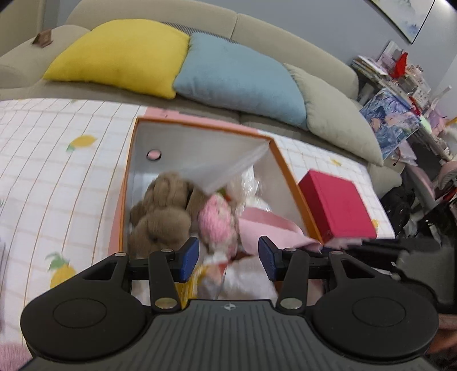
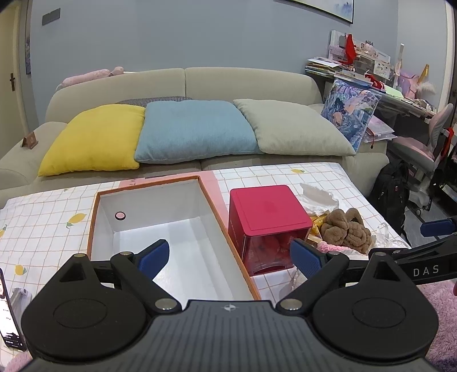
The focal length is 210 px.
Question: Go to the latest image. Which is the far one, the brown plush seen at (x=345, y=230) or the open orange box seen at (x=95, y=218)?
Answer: Looks like the brown plush.

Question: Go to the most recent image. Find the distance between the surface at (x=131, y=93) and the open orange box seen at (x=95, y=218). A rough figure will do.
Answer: Around 107 cm, point to point.

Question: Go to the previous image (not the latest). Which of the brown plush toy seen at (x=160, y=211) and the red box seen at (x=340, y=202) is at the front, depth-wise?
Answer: It's the brown plush toy.

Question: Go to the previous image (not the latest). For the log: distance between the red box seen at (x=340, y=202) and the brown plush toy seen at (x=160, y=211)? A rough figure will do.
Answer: The distance is about 25 cm.

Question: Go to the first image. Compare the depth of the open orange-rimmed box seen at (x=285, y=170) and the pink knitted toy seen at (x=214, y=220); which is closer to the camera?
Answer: Should be the pink knitted toy.

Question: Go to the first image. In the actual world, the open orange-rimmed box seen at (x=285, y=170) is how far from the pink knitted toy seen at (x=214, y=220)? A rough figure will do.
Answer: approx 13 cm

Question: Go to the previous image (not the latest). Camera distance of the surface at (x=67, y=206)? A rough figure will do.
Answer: Estimated at 25 cm.

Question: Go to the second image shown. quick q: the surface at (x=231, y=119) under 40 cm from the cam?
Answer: no

